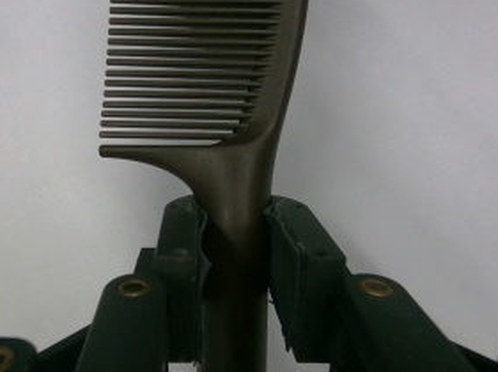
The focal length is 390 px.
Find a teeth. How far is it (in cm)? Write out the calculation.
Location: (190, 41)
Edge pixels: (108, 63), (264, 67)
Size in the image = √((264 − 108)² + (67 − 63)²) = 156 px
Real size ≈ 3.7 cm
Distance from the camera = focal length × real size ÷ size in the image = 390 × 3.7 ÷ 156 = 9.2 cm
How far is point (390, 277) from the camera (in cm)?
13.6
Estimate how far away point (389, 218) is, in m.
0.140
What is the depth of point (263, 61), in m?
0.090
